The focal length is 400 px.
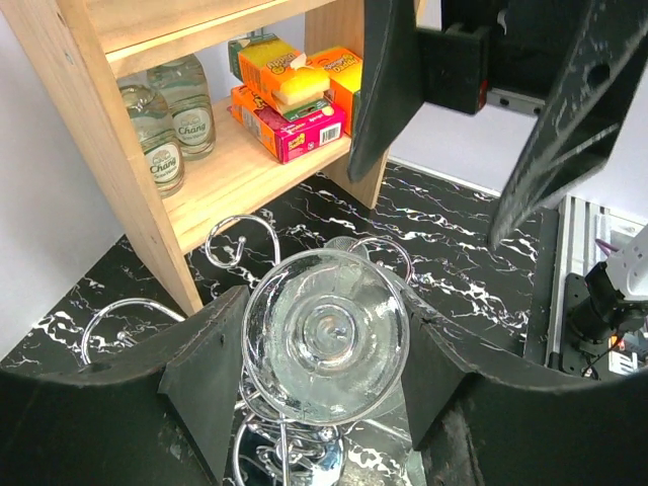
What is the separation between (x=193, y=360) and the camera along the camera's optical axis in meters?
0.083

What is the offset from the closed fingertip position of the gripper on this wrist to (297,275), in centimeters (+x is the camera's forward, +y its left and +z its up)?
(-1.8, 0.7, 1.0)

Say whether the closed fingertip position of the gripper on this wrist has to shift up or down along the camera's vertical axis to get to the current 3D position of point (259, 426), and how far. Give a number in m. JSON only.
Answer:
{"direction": "down", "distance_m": 0.219}

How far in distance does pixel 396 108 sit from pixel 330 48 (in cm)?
44.4

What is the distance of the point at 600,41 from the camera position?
147 mm

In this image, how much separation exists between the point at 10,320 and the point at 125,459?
646 mm

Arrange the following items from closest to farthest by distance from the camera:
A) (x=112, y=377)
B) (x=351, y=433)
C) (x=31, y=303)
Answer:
(x=112, y=377) → (x=351, y=433) → (x=31, y=303)

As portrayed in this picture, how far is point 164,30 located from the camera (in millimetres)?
286

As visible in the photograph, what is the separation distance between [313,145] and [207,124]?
0.140 metres

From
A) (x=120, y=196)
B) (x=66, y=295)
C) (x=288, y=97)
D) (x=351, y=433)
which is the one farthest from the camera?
(x=66, y=295)

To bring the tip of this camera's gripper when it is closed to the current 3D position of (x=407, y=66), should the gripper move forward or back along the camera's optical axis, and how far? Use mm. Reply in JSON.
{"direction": "forward", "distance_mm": 79}

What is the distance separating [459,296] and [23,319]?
0.680 metres

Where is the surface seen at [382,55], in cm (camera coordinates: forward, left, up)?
(21.0, -3.0, 10.3)

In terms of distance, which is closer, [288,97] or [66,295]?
[288,97]

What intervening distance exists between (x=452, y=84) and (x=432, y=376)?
0.195 m

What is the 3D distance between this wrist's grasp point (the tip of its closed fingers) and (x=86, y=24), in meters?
0.235

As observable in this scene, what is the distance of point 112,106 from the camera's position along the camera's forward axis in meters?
0.286

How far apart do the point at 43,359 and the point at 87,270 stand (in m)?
0.153

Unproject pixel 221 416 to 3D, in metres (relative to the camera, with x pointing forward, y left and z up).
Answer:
(0.107, 0.028, -0.046)

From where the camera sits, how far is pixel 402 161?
0.871 m

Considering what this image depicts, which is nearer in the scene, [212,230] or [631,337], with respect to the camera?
[212,230]

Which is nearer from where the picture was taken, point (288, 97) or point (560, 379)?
point (560, 379)

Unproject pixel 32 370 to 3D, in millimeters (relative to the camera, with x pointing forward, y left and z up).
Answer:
(557, 417, -176)

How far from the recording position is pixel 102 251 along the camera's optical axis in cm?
67.3

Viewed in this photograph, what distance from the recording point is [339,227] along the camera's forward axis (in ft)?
2.459

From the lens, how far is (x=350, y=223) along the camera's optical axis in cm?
75.6

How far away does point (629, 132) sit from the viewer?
0.706 m
